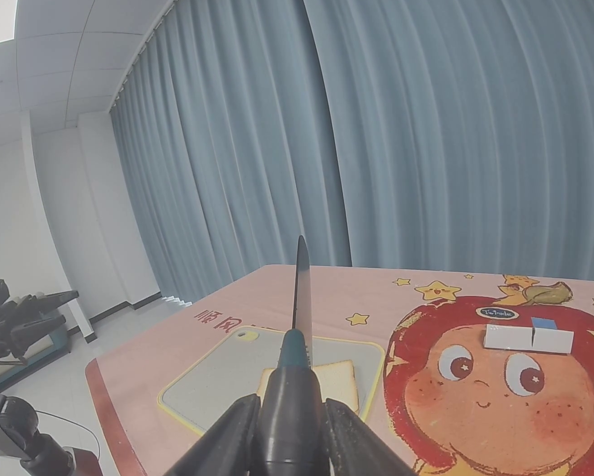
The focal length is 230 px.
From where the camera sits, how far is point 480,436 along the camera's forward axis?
122 millimetres

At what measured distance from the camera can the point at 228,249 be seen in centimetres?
174.4

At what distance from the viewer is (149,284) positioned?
9.989 ft

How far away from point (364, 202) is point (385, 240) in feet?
0.629

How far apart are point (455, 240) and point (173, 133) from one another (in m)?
2.116

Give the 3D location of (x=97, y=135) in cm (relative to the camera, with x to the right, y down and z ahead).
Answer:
(-267.3, -152.7, 253.9)

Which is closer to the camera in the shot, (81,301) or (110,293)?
(81,301)

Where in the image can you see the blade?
(300, 295)

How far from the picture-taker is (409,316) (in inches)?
12.89

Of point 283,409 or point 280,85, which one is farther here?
point 280,85

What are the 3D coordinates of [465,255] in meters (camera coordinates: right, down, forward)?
(0.678, 0.048, 0.831)

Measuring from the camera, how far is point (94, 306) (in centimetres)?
257.1

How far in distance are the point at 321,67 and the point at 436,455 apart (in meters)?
1.231

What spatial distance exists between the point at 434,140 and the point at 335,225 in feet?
1.856

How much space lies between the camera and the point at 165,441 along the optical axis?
0.563 feet

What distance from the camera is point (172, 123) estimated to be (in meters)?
1.771

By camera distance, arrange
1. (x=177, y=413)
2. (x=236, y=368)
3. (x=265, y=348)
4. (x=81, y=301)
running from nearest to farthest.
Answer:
(x=177, y=413), (x=236, y=368), (x=265, y=348), (x=81, y=301)

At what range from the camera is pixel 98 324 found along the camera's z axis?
252.4 cm
